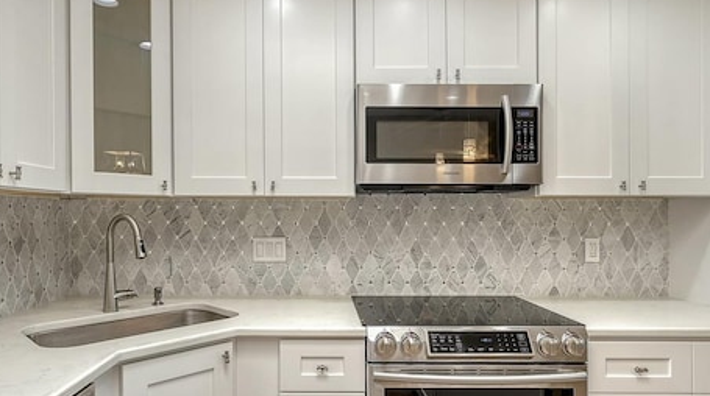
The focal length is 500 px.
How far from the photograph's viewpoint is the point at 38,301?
2.08 metres

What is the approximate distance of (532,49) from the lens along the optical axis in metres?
2.23

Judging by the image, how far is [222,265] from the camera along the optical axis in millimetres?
2424

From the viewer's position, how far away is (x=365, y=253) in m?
2.49

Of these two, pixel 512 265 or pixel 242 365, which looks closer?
pixel 242 365

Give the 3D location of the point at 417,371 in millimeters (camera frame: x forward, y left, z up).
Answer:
(1794, -222, -630)

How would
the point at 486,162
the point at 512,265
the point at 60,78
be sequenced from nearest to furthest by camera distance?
1. the point at 60,78
2. the point at 486,162
3. the point at 512,265

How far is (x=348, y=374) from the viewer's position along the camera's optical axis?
5.89 ft

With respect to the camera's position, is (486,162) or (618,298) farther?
(618,298)

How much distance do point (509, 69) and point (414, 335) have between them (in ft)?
3.98

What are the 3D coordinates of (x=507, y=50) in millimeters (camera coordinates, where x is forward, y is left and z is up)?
(2220, -648, 630)

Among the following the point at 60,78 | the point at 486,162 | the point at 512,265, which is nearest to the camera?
the point at 60,78

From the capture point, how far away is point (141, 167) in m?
1.99

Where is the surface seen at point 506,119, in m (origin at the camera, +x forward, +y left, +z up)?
(2.12, -0.62, 0.32)

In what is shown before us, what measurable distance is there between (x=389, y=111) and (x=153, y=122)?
990 millimetres

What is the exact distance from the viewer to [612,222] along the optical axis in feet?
8.48

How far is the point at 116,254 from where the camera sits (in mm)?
2364

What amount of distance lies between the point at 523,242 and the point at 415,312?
0.79 m

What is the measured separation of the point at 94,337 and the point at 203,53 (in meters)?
1.27

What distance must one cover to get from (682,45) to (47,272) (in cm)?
299

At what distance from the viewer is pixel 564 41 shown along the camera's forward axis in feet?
7.36

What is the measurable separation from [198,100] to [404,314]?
1.25 metres
